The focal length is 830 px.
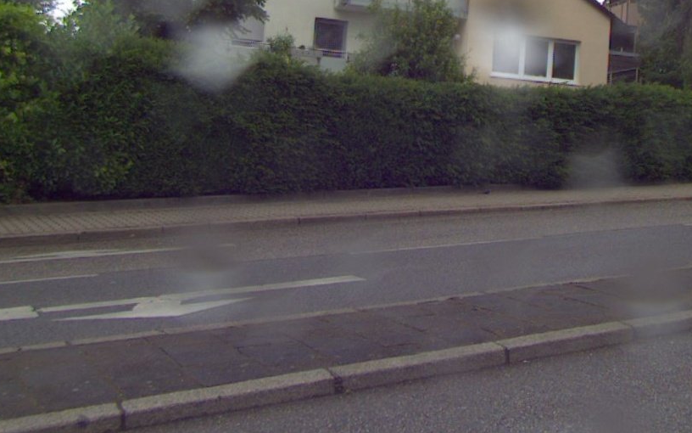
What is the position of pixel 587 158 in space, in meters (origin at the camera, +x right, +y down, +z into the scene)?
(5.47, -1.26, 18.72)

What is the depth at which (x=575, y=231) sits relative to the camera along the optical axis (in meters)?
11.3

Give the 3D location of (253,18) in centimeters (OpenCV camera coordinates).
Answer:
(-314, -650, 2818)

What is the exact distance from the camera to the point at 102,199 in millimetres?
13800

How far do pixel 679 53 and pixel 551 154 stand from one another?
1500 cm

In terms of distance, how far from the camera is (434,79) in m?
17.2

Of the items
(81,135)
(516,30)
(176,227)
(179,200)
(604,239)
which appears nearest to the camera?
(604,239)

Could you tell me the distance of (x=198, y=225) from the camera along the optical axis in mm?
12412

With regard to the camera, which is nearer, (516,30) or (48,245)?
(48,245)

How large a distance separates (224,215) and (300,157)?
117 inches

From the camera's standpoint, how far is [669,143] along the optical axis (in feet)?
66.7

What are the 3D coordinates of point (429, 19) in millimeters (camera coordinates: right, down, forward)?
(1950, -4410, 19065)

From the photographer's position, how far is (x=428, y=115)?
55.2 ft

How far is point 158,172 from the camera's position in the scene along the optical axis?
1420 centimetres

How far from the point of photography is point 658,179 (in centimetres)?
1970

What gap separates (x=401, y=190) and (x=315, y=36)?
45.2ft

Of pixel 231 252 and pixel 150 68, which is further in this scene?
pixel 231 252

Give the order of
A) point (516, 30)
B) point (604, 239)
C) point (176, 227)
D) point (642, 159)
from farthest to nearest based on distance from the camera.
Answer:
point (516, 30) > point (642, 159) > point (176, 227) > point (604, 239)

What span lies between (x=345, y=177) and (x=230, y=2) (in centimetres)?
939

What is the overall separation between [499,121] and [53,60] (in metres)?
9.06

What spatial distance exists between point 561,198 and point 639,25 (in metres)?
18.9

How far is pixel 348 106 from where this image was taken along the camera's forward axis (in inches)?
617
